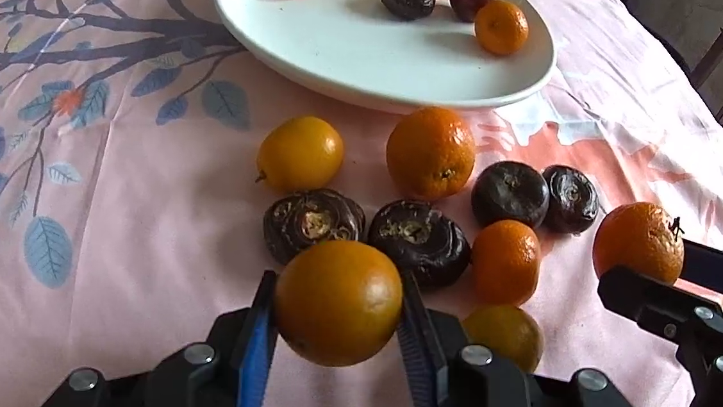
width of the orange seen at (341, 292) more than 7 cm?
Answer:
no
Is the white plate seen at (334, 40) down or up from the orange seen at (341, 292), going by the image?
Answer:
up
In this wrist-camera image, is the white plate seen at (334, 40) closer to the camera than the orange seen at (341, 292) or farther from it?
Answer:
farther
